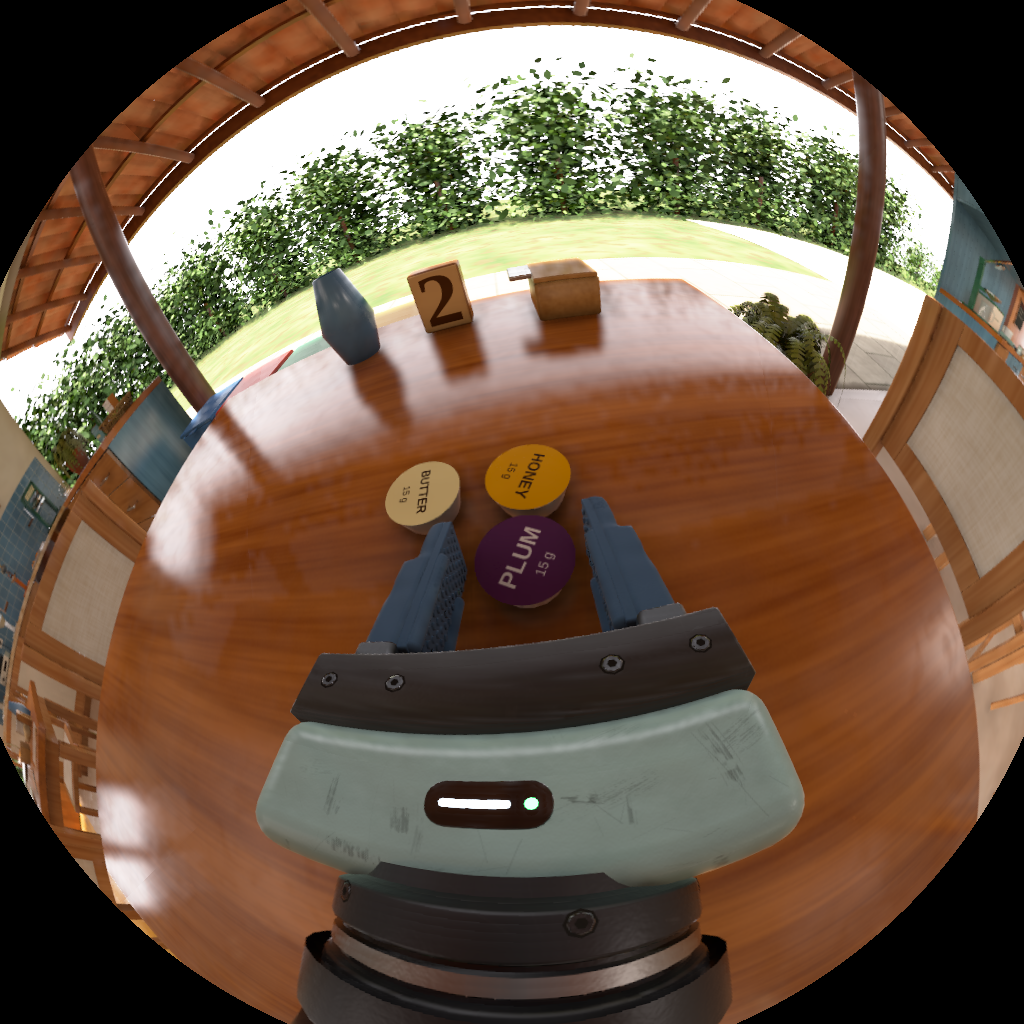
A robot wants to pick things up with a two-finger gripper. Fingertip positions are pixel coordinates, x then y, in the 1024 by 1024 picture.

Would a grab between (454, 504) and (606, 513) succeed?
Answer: No

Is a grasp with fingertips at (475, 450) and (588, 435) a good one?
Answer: No

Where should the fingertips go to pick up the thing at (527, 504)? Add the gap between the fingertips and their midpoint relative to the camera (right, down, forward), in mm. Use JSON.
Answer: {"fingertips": [[475, 530], [587, 524]], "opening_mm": 58, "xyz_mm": [9, 8, 170]}

